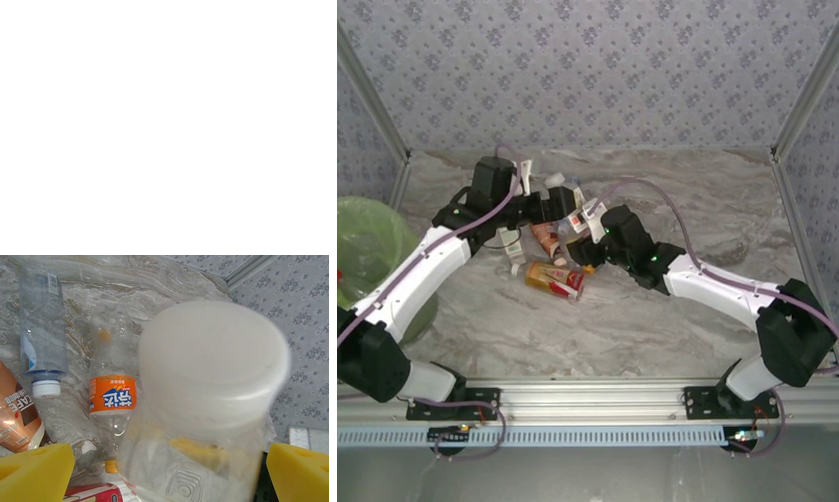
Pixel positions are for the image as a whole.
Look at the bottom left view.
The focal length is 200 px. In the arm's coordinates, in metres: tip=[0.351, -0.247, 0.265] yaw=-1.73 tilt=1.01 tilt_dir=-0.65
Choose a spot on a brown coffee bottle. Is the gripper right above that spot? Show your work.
Brown coffee bottle: pixel (15, 419)
Going straight down, the gripper lands at: (60, 459)
Error right in the picture ≈ -0.063 m
Error up in the picture ≈ 0.039 m
Picture right, in the arm's axes = (cos(yaw), sin(yaw)) = (cos(-1.73), sin(-1.73)) = (-0.159, -0.987)
Picture up, in the arm's axes = (-sin(yaw), cos(yaw)) = (0.987, -0.159)
Move = error right × picture right + error up × picture up = -0.063 × (-0.159, -0.987) + 0.039 × (0.987, -0.159) = (0.049, 0.056) m
Target = tip + move = (0.351, -0.247) + (0.049, 0.056) = (0.400, -0.191) m
Length of the move = √(0.049² + 0.056²) = 0.074 m
Lined up (within 0.02 m)? 0.074 ≥ 0.02, so no
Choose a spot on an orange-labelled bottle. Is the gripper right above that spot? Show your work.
Orange-labelled bottle: pixel (113, 399)
Going straight down, the gripper lands at: (60, 459)
Error right in the picture ≈ 0.039 m
Error up in the picture ≈ 0.076 m
Picture right, in the arm's axes = (cos(yaw), sin(yaw)) = (cos(-1.73), sin(-1.73)) = (-0.159, -0.987)
Picture up, in the arm's axes = (-sin(yaw), cos(yaw)) = (0.987, -0.159)
Move = error right × picture right + error up × picture up = 0.039 × (-0.159, -0.987) + 0.076 × (0.987, -0.159) = (0.069, -0.051) m
Target = tip + move = (0.351, -0.247) + (0.069, -0.051) = (0.420, -0.298) m
Length of the move = √(0.069² + (-0.051)²) = 0.086 m
Lined up (within 0.02 m)? 0.086 ≥ 0.02, so no
